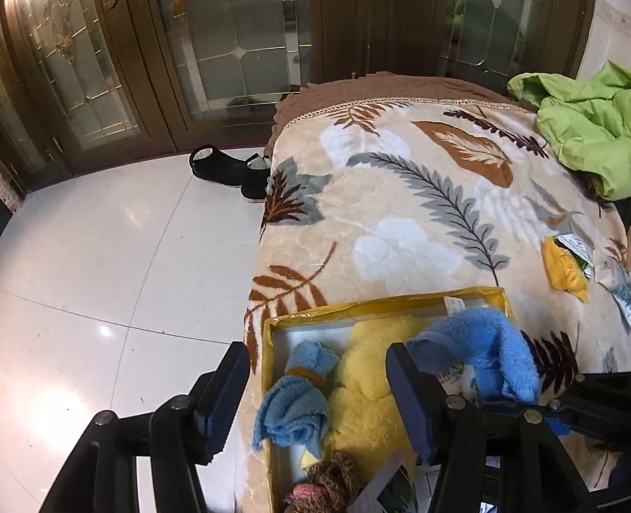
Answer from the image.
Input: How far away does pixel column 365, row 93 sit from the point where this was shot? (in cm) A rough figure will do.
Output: 41 cm
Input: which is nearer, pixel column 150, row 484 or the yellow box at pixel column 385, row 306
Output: the yellow box at pixel column 385, row 306
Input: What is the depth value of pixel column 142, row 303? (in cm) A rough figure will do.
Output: 69 cm
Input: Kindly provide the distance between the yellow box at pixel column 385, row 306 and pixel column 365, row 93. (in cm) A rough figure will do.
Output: 39 cm
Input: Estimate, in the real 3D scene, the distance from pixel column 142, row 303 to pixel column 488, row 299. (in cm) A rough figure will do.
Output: 82 cm
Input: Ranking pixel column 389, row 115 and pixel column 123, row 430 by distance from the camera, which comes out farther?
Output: pixel column 389, row 115
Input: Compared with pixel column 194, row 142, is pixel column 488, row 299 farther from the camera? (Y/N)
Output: N
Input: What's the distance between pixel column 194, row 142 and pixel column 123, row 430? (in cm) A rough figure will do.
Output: 123 cm
